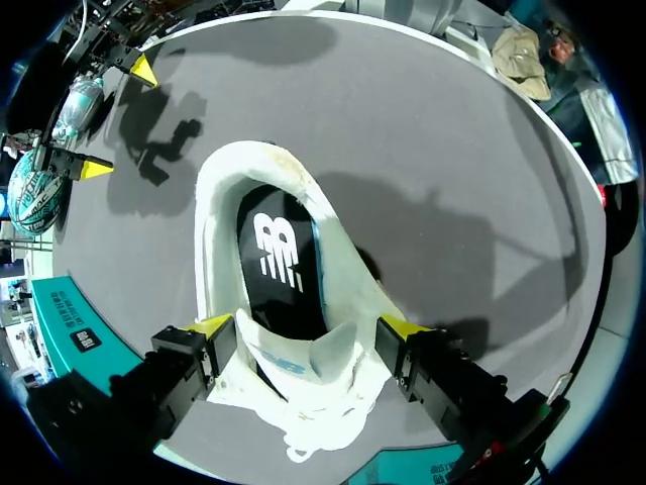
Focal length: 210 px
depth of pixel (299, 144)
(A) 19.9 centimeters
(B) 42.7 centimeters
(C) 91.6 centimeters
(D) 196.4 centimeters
(A)

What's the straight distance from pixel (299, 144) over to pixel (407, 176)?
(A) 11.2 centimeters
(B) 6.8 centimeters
(A)

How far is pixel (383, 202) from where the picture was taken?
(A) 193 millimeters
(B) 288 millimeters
(A)

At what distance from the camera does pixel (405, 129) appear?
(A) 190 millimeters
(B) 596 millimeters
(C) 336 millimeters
(A)

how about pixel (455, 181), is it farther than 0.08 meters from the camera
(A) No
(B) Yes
(B)

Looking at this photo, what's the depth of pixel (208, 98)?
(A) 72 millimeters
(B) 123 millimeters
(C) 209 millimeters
(C)

